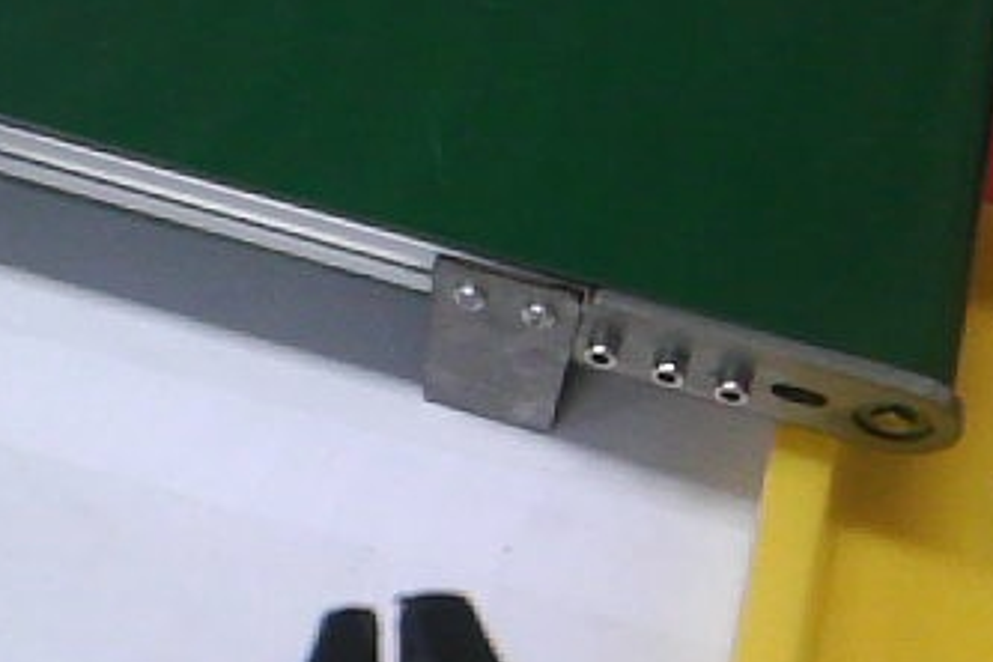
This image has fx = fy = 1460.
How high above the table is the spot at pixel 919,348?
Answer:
approximately 71 millimetres
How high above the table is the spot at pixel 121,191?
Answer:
approximately 61 millimetres
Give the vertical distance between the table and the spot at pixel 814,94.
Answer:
approximately 71 millimetres
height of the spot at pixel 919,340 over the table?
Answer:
approximately 71 millimetres
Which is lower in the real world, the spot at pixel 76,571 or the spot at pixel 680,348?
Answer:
the spot at pixel 76,571
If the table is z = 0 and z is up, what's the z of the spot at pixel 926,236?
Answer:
approximately 71 millimetres
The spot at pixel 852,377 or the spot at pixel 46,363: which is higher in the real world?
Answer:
the spot at pixel 852,377
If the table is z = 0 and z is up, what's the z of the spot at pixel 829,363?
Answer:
approximately 71 millimetres
